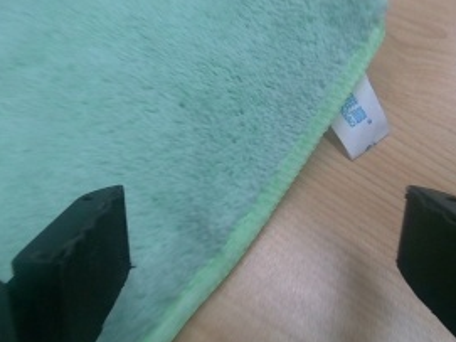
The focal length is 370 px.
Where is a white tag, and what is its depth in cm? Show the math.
Location: (359, 125)
Edges: (348, 100), (375, 144)
Size in pixels = sqrt((375 - 348)^2 + (144 - 100)^2) = 52 px
Actual size: about 2.0 cm
Distance = focal length * actual size / size in pixels = 370 * 2.0 / 52 = 14.2 cm
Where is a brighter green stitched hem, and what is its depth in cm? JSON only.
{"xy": [211, 275], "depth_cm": 11.7}
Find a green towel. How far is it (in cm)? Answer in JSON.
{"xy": [63, 90], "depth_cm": 14.8}
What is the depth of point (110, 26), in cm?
16.0
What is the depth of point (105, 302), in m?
0.077
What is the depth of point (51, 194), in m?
0.119
